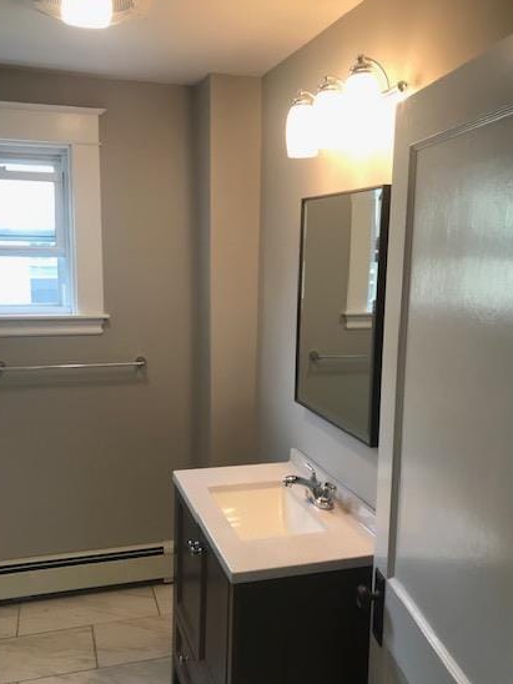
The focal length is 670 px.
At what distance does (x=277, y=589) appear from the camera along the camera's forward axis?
1672 millimetres

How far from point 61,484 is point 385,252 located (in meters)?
1.92

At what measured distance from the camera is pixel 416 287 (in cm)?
126

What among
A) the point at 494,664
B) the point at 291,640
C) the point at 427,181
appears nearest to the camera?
the point at 494,664

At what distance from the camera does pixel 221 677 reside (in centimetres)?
179

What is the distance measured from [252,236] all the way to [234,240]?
0.27ft

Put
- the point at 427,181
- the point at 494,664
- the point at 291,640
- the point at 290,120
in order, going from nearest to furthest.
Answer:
the point at 494,664 < the point at 427,181 < the point at 291,640 < the point at 290,120

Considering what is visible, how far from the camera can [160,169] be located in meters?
2.98

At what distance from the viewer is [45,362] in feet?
9.60

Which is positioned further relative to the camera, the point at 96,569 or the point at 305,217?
the point at 96,569

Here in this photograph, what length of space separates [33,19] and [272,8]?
30.9 inches

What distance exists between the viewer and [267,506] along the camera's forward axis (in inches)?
88.7

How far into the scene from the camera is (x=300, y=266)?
2.39 meters

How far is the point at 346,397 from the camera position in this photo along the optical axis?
2083 mm

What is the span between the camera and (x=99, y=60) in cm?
259

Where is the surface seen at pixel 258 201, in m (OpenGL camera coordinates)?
(0.01, 0.60, -2.83)

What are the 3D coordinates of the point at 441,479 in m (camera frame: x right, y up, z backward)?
(0.33, -0.24, -1.18)

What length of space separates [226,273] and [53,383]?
918mm

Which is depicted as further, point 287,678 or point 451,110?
point 287,678

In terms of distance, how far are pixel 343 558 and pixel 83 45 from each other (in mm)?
1970

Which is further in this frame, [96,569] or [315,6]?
[96,569]

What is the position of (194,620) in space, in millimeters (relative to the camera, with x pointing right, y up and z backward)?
(-201, -897, -2128)

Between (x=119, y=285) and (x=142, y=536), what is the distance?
121 cm
